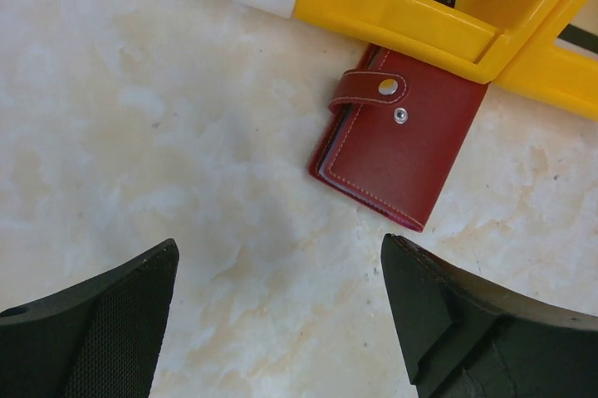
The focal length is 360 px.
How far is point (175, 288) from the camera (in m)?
0.201
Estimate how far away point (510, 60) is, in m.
0.195
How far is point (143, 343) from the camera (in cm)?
10.7
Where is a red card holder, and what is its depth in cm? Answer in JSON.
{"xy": [389, 128], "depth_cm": 20.2}
